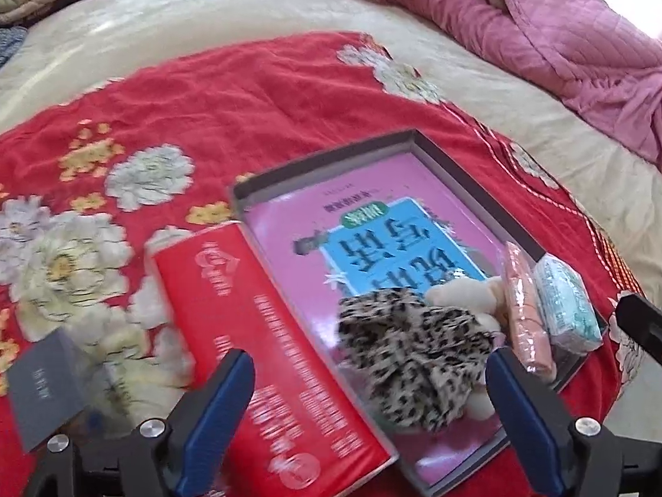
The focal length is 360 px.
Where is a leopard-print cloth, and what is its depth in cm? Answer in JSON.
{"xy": [420, 356], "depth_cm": 20.6}
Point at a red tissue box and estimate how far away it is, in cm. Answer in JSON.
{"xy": [305, 447], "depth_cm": 15.5}
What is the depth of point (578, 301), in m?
0.250
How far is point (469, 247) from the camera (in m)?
0.344
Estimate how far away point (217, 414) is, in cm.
8.3
